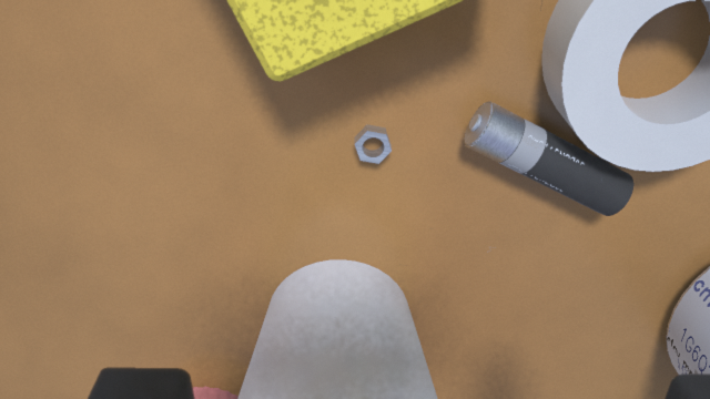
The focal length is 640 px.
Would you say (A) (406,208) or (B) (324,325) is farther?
(A) (406,208)

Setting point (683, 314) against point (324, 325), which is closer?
point (324, 325)

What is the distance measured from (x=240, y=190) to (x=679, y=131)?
0.125 metres

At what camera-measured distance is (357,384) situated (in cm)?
15.4

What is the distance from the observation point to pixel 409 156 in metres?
0.192

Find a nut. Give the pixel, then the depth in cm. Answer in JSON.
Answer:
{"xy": [373, 153], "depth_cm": 18.8}

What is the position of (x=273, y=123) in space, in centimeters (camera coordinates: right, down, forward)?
(-2.4, -2.2, 18.6)

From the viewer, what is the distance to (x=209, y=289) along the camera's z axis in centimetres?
21.5

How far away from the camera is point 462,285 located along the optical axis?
0.709ft

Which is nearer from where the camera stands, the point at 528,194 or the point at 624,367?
the point at 528,194

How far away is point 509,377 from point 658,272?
6.6 centimetres

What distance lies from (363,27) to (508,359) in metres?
0.147

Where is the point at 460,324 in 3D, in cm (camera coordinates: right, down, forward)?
(3.7, 4.4, 22.5)

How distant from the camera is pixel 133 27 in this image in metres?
0.171

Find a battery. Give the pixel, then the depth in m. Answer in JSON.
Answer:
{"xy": [548, 159], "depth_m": 0.177}

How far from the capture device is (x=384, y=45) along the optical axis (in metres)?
0.175

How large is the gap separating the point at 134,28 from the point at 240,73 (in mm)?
30

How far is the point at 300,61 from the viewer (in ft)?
0.458

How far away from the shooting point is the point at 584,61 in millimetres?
158
